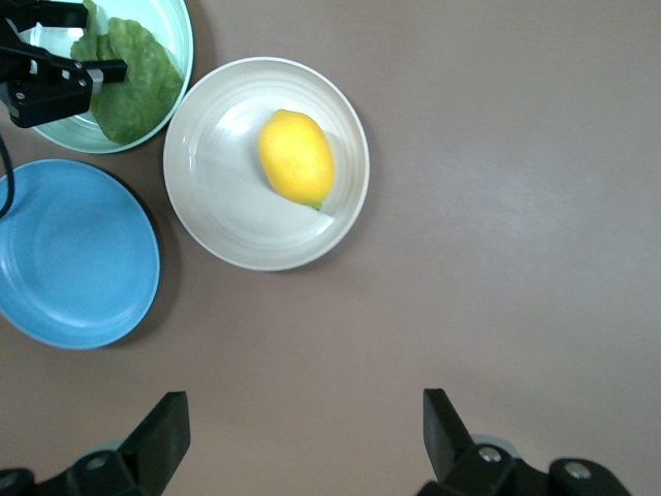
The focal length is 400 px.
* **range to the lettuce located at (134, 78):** 15.1 in
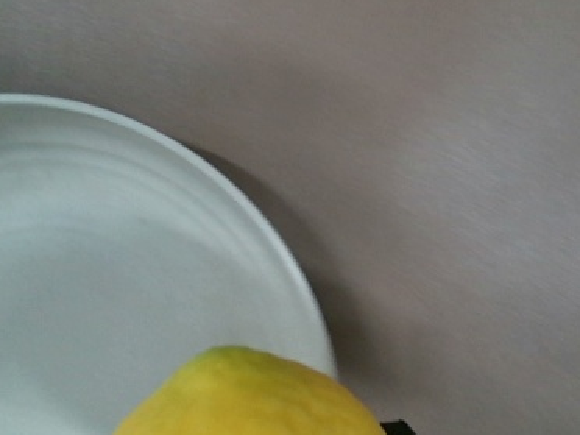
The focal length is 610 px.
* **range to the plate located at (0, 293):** 8.1 in
